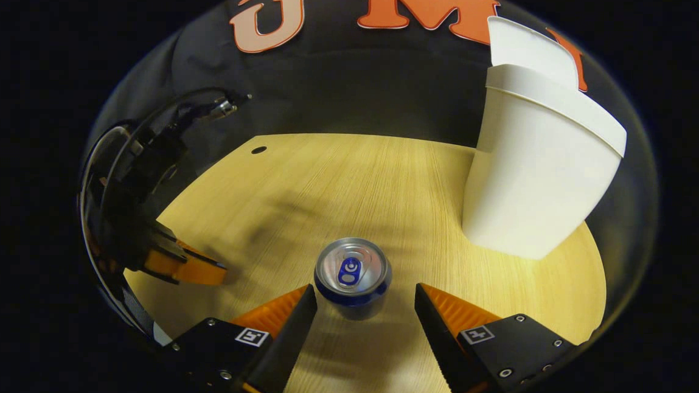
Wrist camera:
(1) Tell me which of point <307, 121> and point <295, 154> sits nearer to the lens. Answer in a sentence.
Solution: Pretty sure it's point <295, 154>.
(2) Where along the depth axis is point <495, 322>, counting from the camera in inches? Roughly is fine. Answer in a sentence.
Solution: It's roughly 2 inches from the lens.
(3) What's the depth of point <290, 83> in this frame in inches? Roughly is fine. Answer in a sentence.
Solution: I'd estimate 18 inches.
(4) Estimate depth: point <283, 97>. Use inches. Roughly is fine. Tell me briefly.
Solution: Looks like 19 inches.
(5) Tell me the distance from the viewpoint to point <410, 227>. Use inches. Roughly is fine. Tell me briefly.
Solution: 10 inches from the camera.
